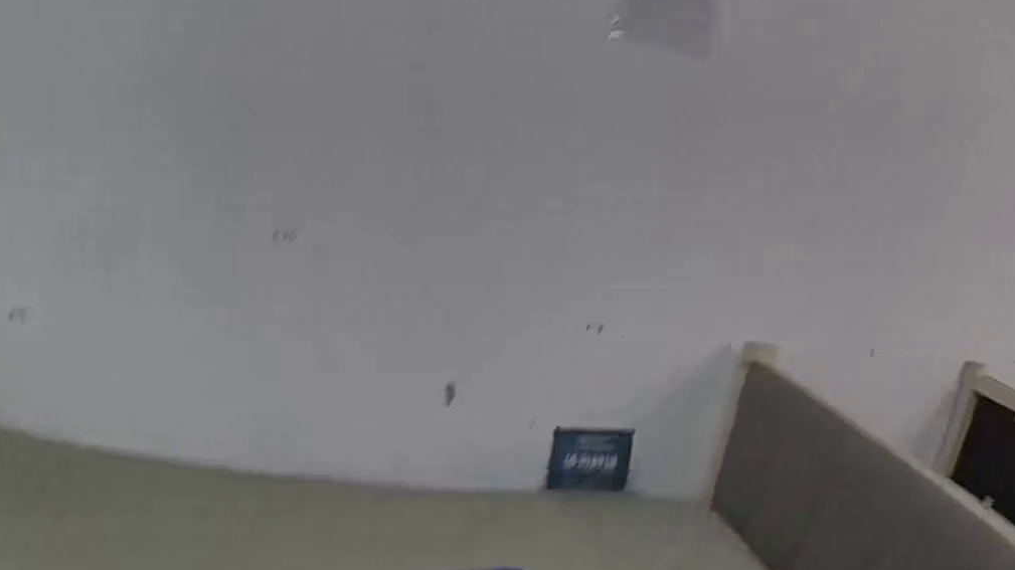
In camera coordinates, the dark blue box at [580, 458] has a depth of one hundred eighteen centimetres.
